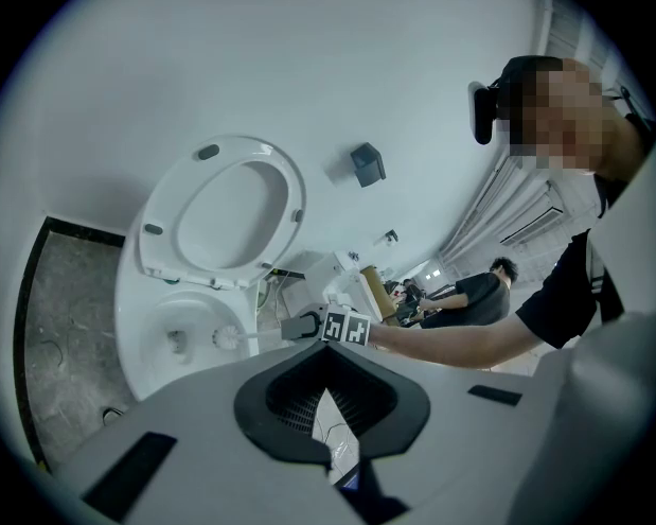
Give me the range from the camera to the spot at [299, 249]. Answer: Estimated at 1.245 m.
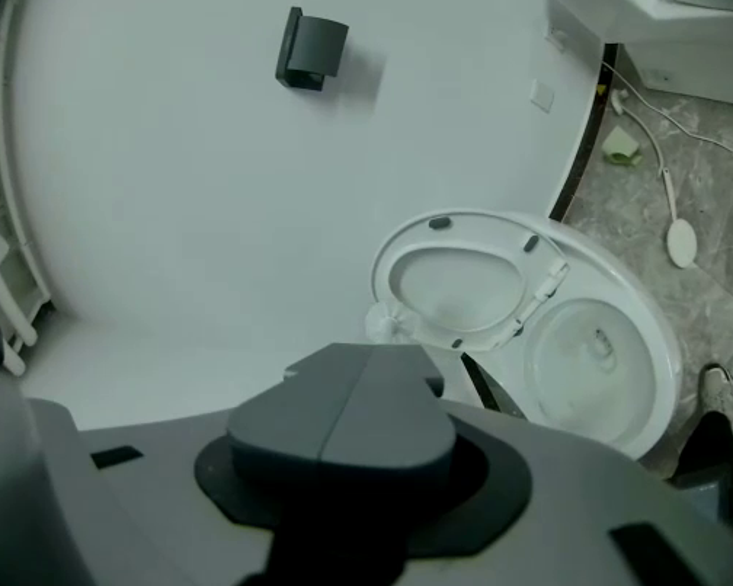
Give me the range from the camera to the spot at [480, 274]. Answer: Estimated at 0.507 m.
